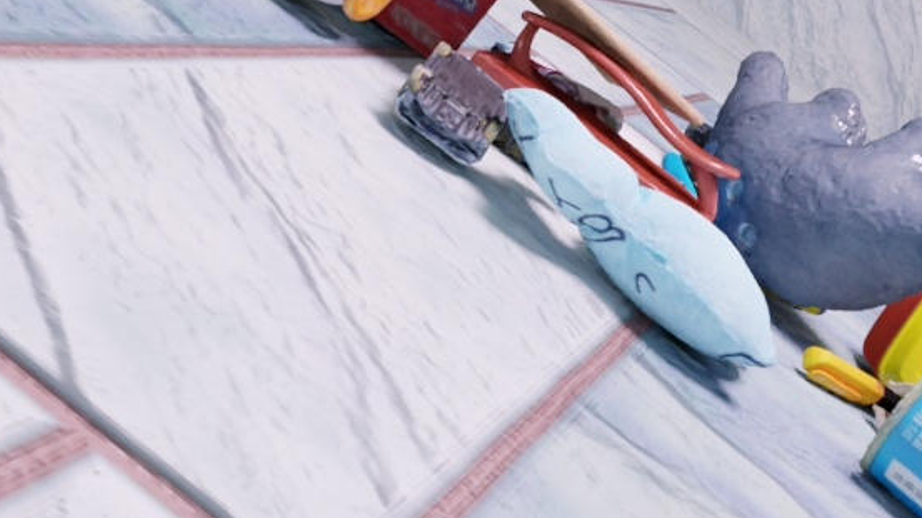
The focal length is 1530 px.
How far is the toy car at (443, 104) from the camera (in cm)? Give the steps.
Edges: (411, 72), (497, 138)
Actual size parallel to the image plane ≈ 5.1 cm
Size in pixels = √((497 − 411)² + (138 − 72)²) = 108 px
Distance = focal length × actual size ÷ size in pixels = 1530 × 5.1 ÷ 108 = 72.2 cm
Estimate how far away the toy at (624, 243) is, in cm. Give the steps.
Edges: (505, 117), (776, 358)
Actual size parallel to the image plane ≈ 16.3 cm
Size in pixels = √((776 − 505)² + (358 − 117)²) = 363 px
Distance = focal length × actual size ÷ size in pixels = 1530 × 16.3 ÷ 363 = 68.7 cm
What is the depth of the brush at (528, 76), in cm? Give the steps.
Edges: (476, 50), (716, 215)
Actual size parallel to the image plane ≈ 15.0 cm
Size in pixels = √((716 − 476)² + (215 − 50)²) = 291 px
Distance = focal length × actual size ÷ size in pixels = 1530 × 15.0 ÷ 291 = 78.9 cm
